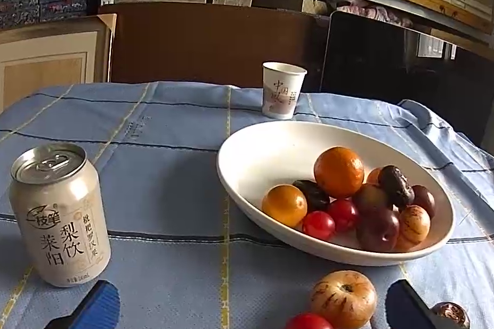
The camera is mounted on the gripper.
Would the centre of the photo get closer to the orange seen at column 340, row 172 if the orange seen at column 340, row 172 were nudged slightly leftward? Yes.
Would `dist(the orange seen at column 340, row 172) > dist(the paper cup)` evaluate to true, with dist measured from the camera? No.
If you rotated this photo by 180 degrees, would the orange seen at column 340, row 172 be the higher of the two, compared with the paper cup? Yes.
